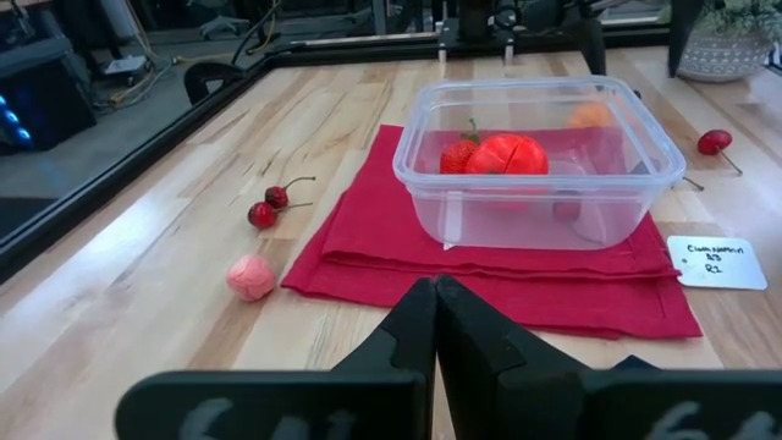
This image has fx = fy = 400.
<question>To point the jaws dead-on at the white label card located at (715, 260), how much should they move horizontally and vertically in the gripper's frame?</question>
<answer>Right 20.0cm / down 5.6cm</answer>
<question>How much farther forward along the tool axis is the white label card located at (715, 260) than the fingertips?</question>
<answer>13.8cm</answer>
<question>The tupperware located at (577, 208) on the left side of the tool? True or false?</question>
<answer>False</answer>
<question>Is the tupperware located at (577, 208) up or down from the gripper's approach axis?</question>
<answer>Down</answer>
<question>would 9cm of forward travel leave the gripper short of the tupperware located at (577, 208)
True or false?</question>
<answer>True</answer>
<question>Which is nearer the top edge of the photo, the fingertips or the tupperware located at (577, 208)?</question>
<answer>The tupperware located at (577, 208)</answer>
